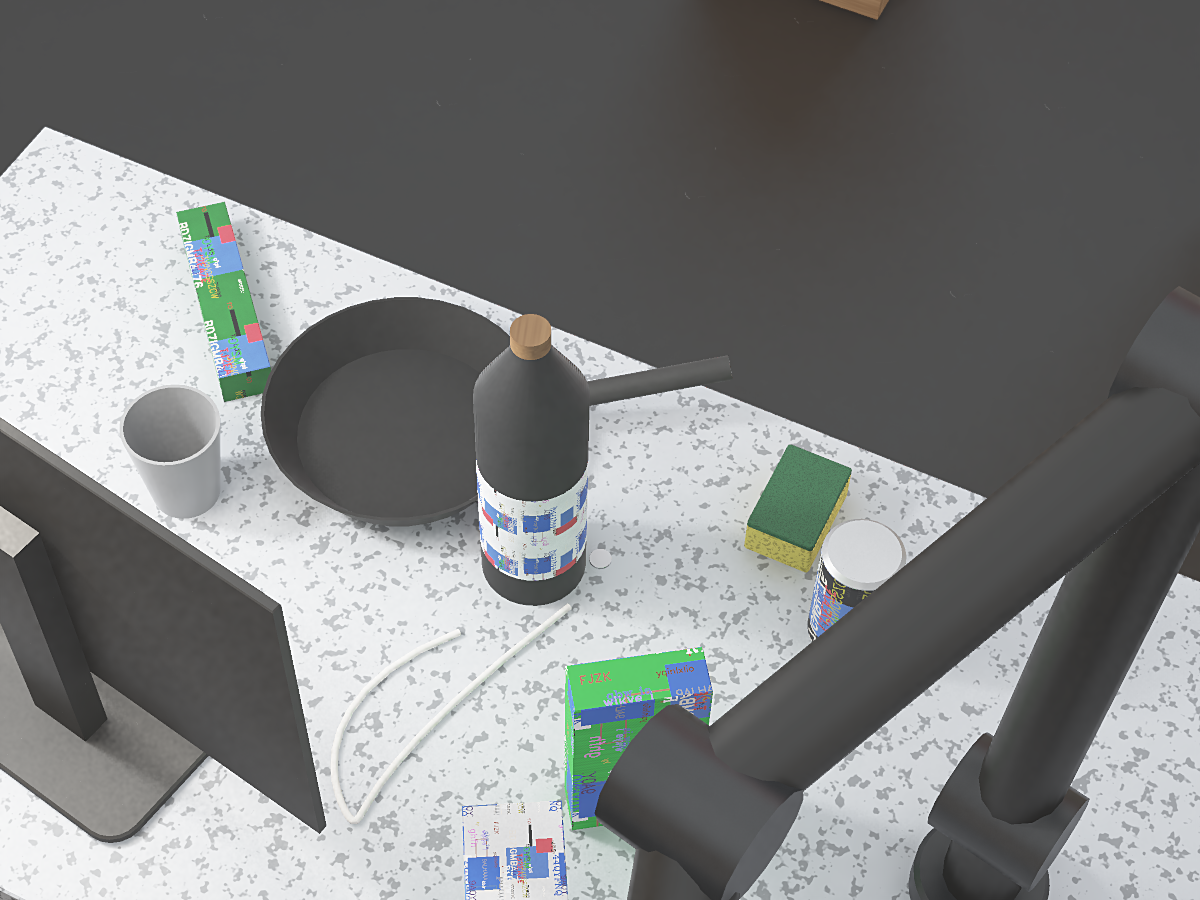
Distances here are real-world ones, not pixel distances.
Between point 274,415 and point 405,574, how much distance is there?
0.186 metres

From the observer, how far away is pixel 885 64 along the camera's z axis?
2972 millimetres

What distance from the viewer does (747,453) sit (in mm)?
1826

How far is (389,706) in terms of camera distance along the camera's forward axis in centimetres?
167.5

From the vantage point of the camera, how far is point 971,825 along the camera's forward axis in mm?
1448

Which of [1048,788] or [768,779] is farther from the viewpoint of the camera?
[1048,788]

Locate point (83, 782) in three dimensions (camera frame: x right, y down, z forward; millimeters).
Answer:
(-401, 258, 1620)

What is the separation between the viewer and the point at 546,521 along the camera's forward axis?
1.631 m

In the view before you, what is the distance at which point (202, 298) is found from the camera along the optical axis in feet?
6.130

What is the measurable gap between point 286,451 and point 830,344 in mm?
1059

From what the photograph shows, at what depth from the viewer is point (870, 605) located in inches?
44.53

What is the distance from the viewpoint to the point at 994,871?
1.488 meters

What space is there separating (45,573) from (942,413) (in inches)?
55.81

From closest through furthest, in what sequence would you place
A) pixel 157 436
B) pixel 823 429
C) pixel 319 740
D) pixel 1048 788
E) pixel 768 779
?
pixel 768 779, pixel 1048 788, pixel 319 740, pixel 157 436, pixel 823 429

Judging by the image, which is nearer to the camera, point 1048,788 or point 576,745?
point 1048,788

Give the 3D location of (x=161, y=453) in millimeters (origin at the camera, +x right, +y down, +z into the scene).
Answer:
(-375, 3, 1782)

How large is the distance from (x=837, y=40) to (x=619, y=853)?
1.691 meters
